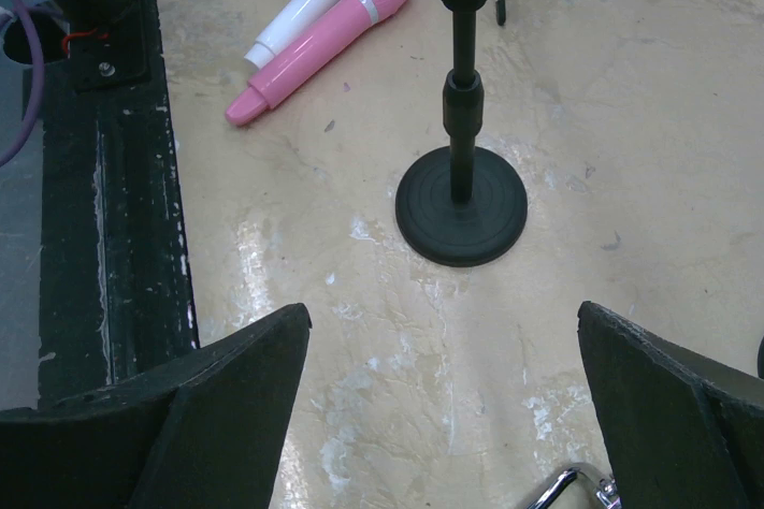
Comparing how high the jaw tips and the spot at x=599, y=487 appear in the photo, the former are higher.
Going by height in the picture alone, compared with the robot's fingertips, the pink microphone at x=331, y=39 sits higher.
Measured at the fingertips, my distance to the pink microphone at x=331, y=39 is 38.3 centimeters.
